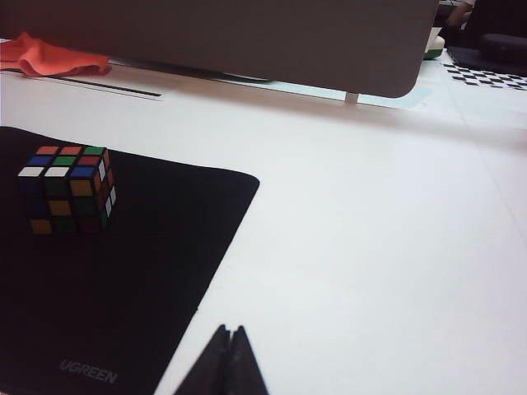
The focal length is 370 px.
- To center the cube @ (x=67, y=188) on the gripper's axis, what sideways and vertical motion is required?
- 15.4 centimetres to the left; 6.9 centimetres down
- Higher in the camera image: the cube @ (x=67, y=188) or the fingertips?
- the cube @ (x=67, y=188)
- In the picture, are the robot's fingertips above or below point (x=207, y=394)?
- above
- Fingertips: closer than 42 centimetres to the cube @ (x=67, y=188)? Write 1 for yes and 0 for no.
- 1
